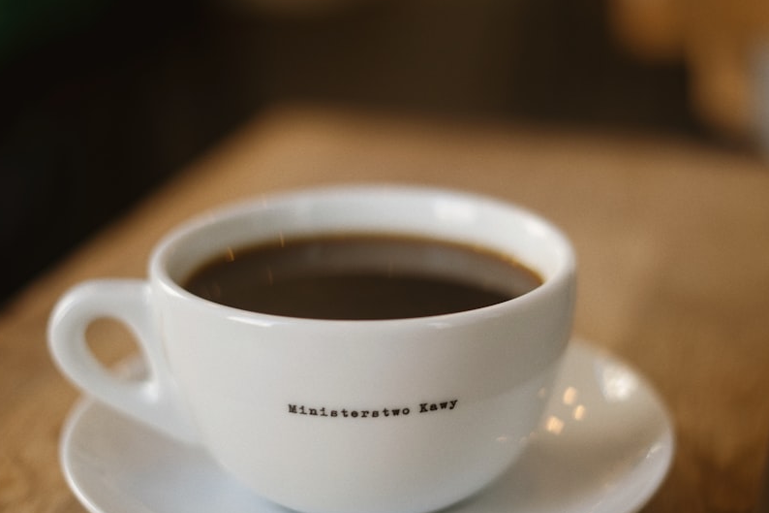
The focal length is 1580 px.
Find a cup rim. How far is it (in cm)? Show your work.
Location: (360, 192)
Edge pixels: (157, 247), (572, 247)
Apparent span = 572 - 157 = 415 px
Real span ~ 11.0 cm
Depth = focal length * real span / apparent span = 1580 * 11.0 / 415 = 41.9 cm
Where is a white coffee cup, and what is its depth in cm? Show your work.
Location: (343, 368)
Edge pixels: (52, 352), (560, 360)
Apparent span = sqrt((560 - 52)**2 + (360 - 352)**2) = 508 px
Real span ~ 12.1 cm
Depth = focal length * real span / apparent span = 1580 * 12.1 / 508 = 37.6 cm
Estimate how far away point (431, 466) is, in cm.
37.6
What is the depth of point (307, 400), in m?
0.364
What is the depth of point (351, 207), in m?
0.446
